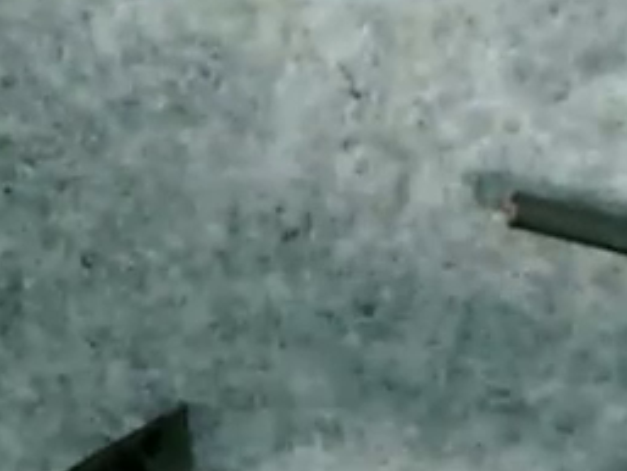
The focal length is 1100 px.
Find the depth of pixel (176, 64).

Roughly 10.7 cm.

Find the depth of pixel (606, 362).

Roughly 11.4 cm.

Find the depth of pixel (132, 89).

Roughly 10.8 cm.

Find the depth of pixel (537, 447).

Roughly 11.6 cm.

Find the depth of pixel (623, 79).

Roughly 10.8 cm.

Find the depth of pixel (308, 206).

Roughly 11.0 cm.

